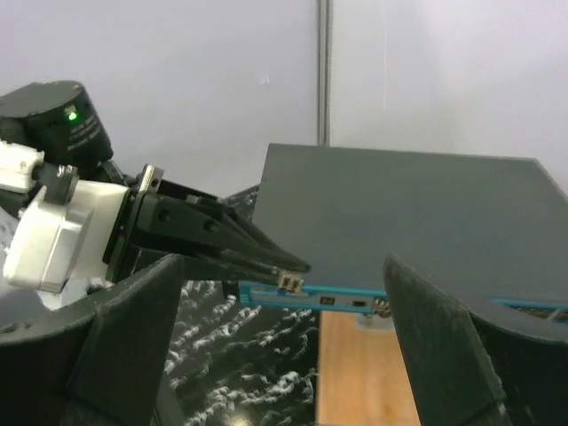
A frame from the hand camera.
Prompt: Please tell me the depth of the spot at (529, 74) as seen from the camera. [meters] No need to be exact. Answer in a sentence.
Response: The spot at (529, 74) appears at a camera distance of 0.56 meters.

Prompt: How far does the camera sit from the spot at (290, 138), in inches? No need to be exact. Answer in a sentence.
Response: Looking through the camera, the spot at (290, 138) is about 43 inches away.

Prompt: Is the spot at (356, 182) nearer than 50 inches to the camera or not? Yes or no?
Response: Yes

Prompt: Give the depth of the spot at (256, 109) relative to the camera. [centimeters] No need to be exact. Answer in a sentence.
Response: The spot at (256, 109) appears at a camera distance of 96 centimeters.

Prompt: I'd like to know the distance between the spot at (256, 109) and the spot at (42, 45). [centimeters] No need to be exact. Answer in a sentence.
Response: A string stretched from the spot at (256, 109) to the spot at (42, 45) would measure 49 centimeters.

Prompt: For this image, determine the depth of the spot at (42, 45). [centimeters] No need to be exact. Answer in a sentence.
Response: The camera sees the spot at (42, 45) at a depth of 64 centimeters.

